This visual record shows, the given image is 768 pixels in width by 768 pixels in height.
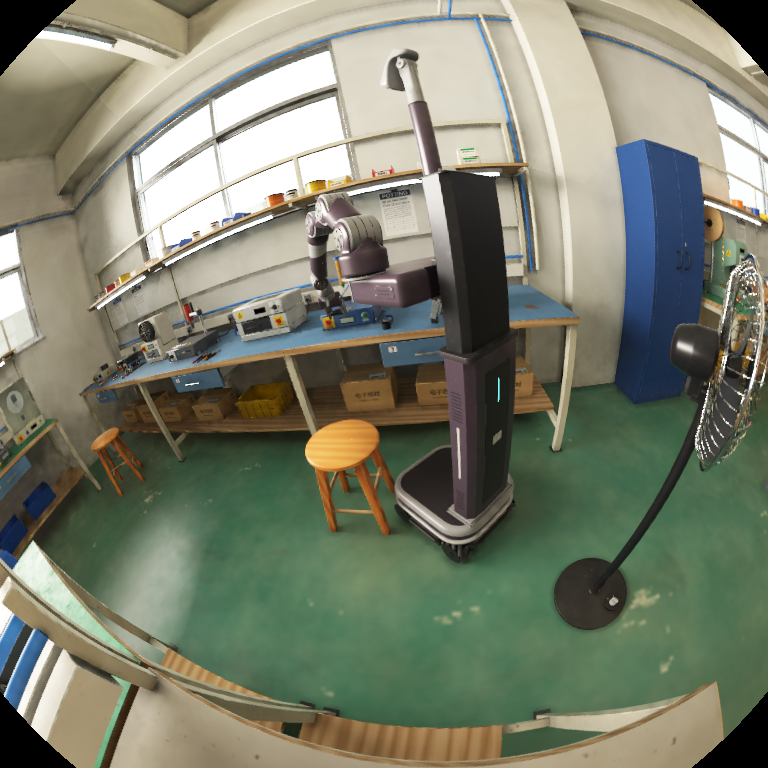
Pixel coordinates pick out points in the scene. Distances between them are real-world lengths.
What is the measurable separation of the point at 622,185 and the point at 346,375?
234.3cm

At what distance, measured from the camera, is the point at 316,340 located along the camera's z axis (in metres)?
1.40

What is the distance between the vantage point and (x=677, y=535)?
75.2 centimetres

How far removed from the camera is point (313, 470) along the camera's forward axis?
1762 millimetres

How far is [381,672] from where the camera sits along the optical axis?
0.69 m

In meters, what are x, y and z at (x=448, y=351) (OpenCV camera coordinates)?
(0.162, -0.082, 0.730)

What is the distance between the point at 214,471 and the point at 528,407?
218.1 centimetres

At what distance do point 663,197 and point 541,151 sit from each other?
2.780ft

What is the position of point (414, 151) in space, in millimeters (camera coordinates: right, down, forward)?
(193, -1475, 1472)

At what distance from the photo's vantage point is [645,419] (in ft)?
4.79

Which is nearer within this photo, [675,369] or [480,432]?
[480,432]

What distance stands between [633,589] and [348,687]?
114.5cm

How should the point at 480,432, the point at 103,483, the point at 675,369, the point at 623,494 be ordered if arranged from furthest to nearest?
the point at 103,483 → the point at 675,369 → the point at 623,494 → the point at 480,432

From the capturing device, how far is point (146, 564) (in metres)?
1.13

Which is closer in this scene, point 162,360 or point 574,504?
point 574,504

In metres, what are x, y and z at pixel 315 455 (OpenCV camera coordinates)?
(-0.276, 0.288, 1.150)

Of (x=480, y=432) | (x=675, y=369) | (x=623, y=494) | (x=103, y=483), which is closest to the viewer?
(x=480, y=432)

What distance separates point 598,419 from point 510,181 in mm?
1646

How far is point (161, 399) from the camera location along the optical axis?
238.5 cm

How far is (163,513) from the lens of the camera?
1512 millimetres

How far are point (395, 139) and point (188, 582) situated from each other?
9.303ft

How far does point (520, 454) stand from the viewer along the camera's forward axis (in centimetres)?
154.3

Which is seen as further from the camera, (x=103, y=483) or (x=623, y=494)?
(x=103, y=483)
